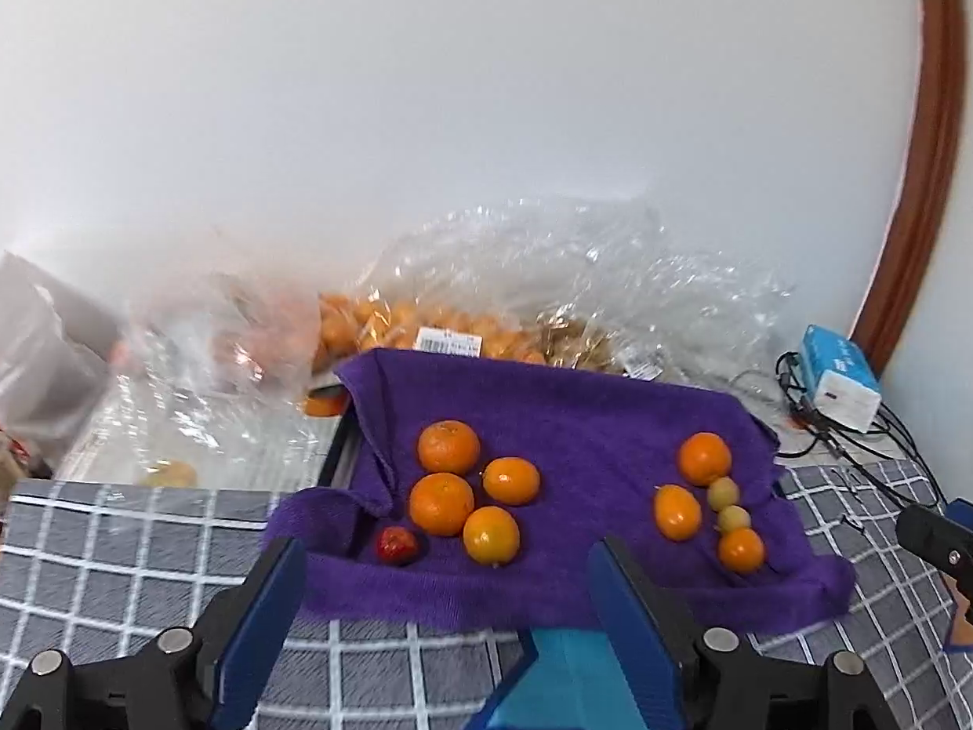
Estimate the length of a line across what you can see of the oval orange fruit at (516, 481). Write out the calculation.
Actual span ~ 3.7 cm
Edge pixels: (482, 481), (540, 481)
Span in the image = 540 - 482 = 58 px
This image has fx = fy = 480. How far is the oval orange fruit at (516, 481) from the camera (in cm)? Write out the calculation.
Depth = focal length * actual span / span in the image = 480 * 3.7 / 58 = 30.6 cm
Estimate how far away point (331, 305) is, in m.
0.436
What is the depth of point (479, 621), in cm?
23.7
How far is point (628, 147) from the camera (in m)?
0.407
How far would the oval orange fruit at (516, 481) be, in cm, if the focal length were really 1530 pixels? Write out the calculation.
Depth = focal length * actual span / span in the image = 1530 * 3.7 / 58 = 97.6 cm
